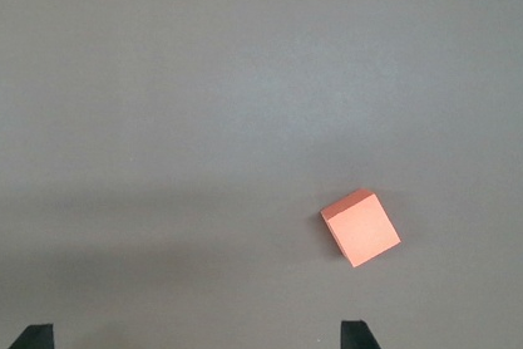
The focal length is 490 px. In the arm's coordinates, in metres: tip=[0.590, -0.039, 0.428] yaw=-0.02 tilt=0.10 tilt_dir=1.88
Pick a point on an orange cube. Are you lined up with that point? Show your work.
Orange cube: at (359, 224)
Where the gripper would land: (230, 195)
Gap right in the picture ≈ 0.144 m
Gap up in the picture ≈ -0.029 m
Picture right, in the arm's axes = (cos(yaw), sin(yaw)) = (cos(-0.02), sin(-0.02)) = (1.000, -0.020)
Picture up, in the arm's axes = (-sin(yaw), cos(yaw)) = (0.020, 1.000)
Move = gap right × picture right + gap up × picture up = 0.144 × (1.000, -0.020) + (-0.029) × (0.020, 1.000) = (0.143, -0.032) m
Goal = tip + move = (0.590, -0.039) + (0.143, -0.032) = (0.733, -0.071) m
Distance to move = √(0.143² + (-0.032)²) = 0.147 m
Lined up (within 0.02 m)? 0.147 ≥ 0.02, so no
